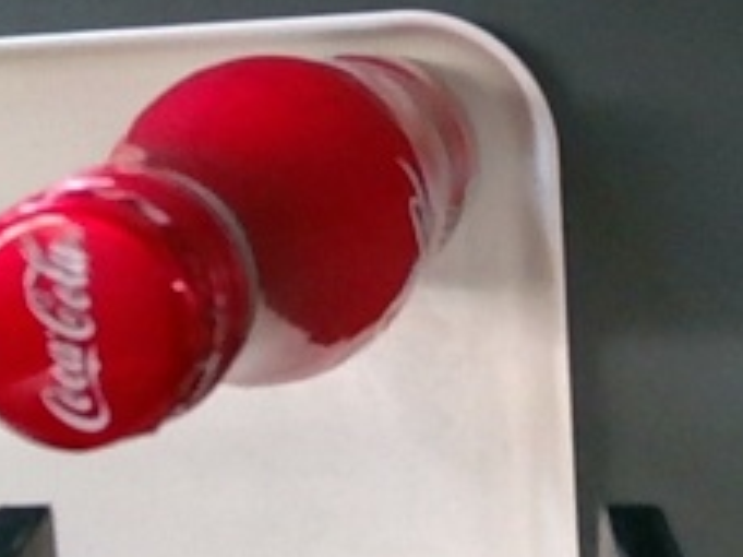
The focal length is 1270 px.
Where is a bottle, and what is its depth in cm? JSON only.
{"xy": [217, 257], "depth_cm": 14.8}
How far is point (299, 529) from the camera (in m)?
0.310
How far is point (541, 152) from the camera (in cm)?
30.0
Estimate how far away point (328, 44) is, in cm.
30.4
